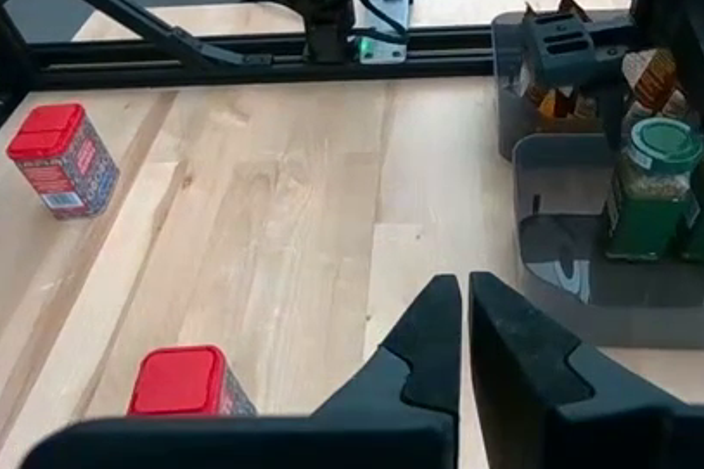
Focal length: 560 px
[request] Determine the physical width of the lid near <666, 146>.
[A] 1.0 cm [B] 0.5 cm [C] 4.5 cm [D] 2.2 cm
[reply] [C] 4.5 cm
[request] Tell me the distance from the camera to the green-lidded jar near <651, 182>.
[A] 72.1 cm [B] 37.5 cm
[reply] [B] 37.5 cm
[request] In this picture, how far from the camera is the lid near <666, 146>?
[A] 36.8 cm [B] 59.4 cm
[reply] [A] 36.8 cm
